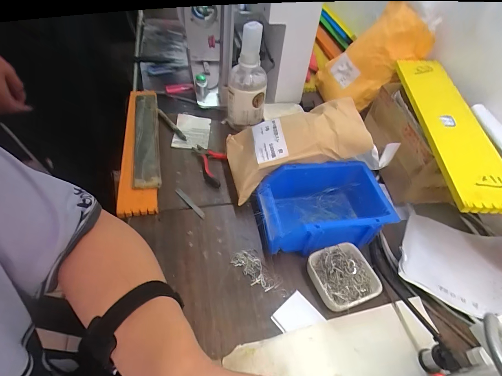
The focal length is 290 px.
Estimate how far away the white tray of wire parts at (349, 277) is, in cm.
40.6
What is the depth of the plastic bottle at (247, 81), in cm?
59.0
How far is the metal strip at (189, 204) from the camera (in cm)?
49.0
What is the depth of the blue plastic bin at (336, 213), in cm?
46.0
